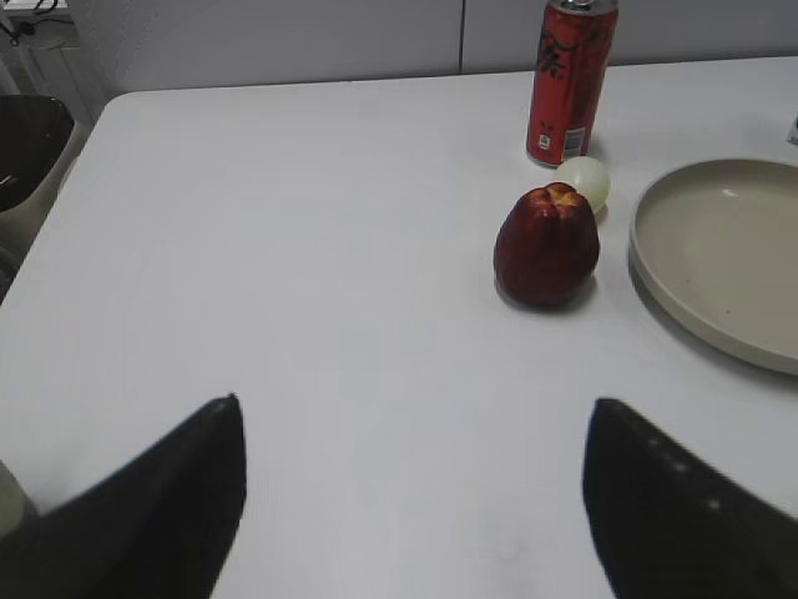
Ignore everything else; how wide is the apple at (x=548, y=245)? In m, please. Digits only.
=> 0.071
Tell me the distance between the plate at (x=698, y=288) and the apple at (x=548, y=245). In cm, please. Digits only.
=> 13.1
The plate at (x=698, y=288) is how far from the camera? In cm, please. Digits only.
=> 45.8
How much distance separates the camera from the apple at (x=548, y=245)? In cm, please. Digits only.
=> 41.8
